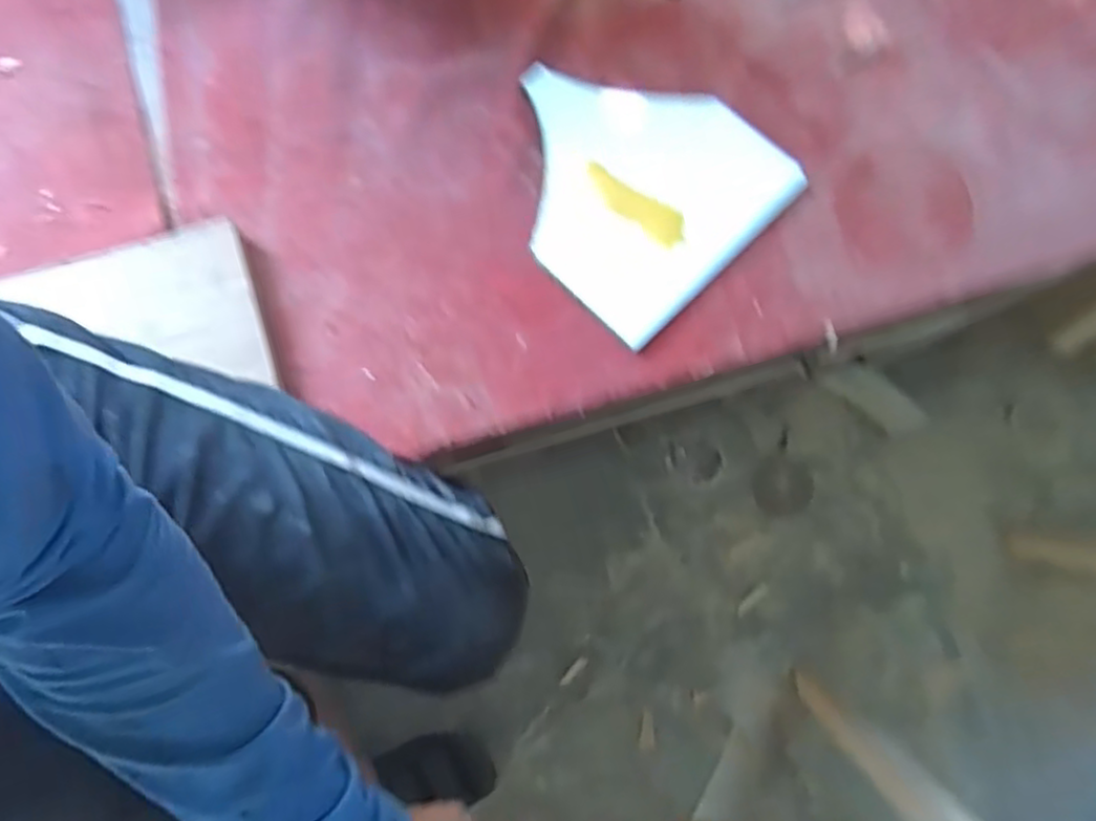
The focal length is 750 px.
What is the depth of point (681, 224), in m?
0.550
